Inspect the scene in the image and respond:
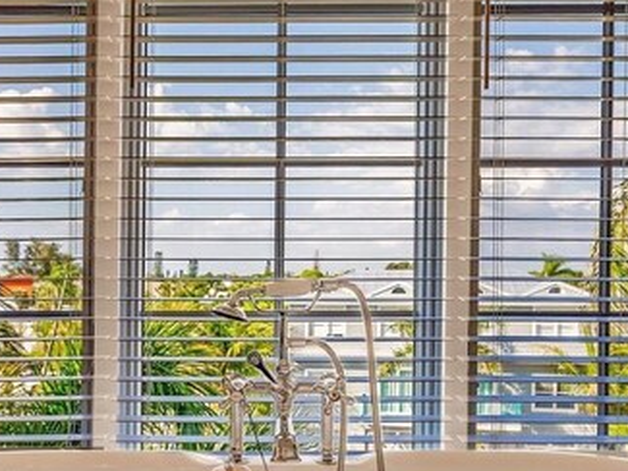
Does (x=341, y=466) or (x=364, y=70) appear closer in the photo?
(x=341, y=466)

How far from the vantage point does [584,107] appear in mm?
1794

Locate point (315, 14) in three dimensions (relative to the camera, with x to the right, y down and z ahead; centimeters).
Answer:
(0, -55, 182)

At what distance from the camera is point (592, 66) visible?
1.78 meters

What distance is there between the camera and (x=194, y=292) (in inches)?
69.6

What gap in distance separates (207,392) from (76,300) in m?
0.41

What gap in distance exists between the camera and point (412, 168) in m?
1.81

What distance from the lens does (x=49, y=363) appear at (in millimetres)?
1755

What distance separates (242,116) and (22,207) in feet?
1.96

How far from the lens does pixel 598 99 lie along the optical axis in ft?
5.72

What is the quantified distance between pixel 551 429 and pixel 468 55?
95 cm

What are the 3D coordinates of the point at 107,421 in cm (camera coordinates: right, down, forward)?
(-51, 46, 173)

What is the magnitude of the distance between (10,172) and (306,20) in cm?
82

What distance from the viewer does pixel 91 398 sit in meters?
1.71

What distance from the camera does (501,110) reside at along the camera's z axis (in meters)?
1.76

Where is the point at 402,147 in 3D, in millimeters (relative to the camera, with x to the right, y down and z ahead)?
(223, -219, 1814)

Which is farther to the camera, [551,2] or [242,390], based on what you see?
[551,2]

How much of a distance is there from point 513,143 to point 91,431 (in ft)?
4.08

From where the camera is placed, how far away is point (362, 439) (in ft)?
5.65

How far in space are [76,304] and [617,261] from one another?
131 cm

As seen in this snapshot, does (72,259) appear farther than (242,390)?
Yes
